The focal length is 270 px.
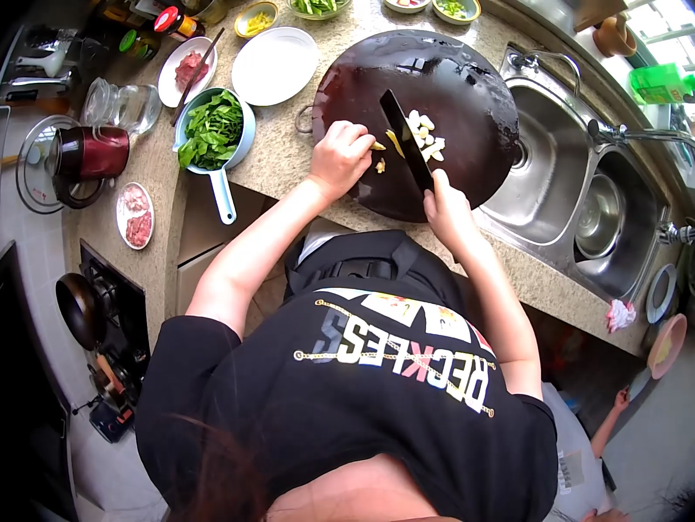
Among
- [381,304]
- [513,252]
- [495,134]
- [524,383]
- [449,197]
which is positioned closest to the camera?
[381,304]

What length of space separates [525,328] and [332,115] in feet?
1.490

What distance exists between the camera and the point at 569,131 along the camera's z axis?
48.9 cm

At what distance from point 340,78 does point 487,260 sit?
38.3cm

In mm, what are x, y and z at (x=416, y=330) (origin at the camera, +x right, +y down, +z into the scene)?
(55, 56, 205)

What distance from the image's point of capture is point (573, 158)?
0.524 m

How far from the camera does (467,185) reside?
41.9 centimetres

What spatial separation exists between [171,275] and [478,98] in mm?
854

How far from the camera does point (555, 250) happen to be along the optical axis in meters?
0.502

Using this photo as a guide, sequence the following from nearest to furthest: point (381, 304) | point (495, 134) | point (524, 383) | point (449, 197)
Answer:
point (381, 304) → point (524, 383) → point (449, 197) → point (495, 134)

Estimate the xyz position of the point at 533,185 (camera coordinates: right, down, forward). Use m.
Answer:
(0.512, -0.206, 0.589)

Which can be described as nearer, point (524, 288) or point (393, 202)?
point (393, 202)

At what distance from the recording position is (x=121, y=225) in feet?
1.858

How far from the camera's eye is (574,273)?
51.1 centimetres

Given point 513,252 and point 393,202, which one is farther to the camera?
point 513,252

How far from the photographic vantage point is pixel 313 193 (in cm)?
37.9

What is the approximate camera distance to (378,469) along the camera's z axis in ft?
0.461

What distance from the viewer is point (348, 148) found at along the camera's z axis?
1.171ft

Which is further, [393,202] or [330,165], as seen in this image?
[393,202]

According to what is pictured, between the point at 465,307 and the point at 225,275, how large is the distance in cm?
34.8

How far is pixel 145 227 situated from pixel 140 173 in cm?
15.2

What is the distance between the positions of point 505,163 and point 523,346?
0.315 meters

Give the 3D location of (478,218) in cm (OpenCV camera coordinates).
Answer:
(27.3, -8.8, 51.0)
